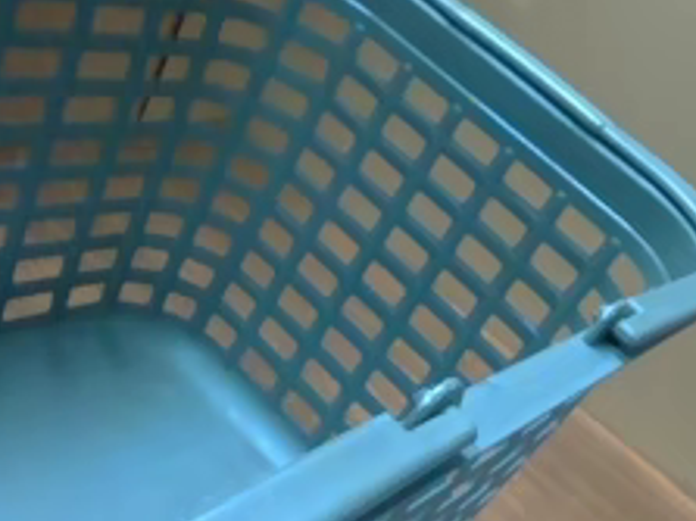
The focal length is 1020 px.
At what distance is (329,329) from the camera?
0.548m

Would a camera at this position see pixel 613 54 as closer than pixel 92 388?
No

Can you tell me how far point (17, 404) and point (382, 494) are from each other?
0.356 meters

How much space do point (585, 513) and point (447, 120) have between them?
1.091ft

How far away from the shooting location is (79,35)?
1.508 ft

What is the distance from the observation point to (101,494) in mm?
499

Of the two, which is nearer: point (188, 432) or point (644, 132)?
point (188, 432)

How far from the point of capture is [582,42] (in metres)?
0.737

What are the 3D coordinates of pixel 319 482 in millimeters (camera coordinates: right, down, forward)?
(-4, 41, 192)

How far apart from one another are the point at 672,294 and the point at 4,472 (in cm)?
30.8

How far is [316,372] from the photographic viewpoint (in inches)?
22.47

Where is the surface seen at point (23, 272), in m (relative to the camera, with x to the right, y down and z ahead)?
(-0.152, 0.006, 0.539)

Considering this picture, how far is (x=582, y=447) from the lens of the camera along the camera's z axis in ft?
2.472

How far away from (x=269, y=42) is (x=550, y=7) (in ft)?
0.958

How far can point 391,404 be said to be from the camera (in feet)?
1.757

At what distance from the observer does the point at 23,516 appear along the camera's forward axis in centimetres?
47.1

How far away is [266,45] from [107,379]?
7.39 inches

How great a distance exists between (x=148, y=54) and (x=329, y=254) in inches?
5.10

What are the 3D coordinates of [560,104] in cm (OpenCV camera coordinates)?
(9.9, -7.3, 46.4)

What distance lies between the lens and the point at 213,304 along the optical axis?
590mm
